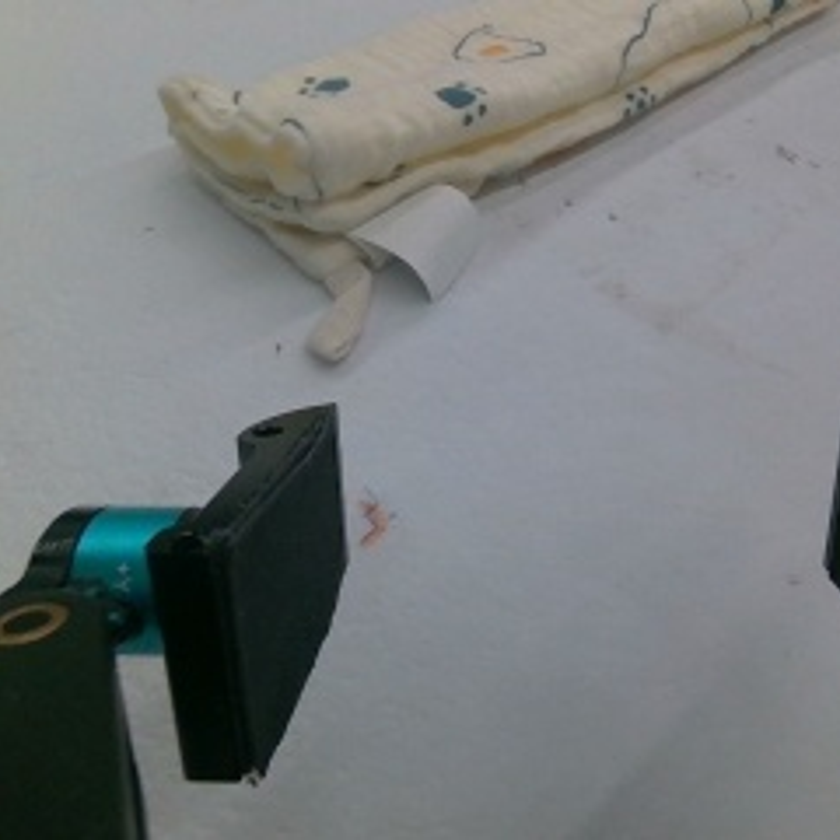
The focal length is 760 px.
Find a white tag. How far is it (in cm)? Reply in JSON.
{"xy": [425, 232], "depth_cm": 19.9}
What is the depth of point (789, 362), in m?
0.196
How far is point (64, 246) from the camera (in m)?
0.199
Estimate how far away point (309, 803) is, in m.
0.124
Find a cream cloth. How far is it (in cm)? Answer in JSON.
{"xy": [484, 85], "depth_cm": 21.0}
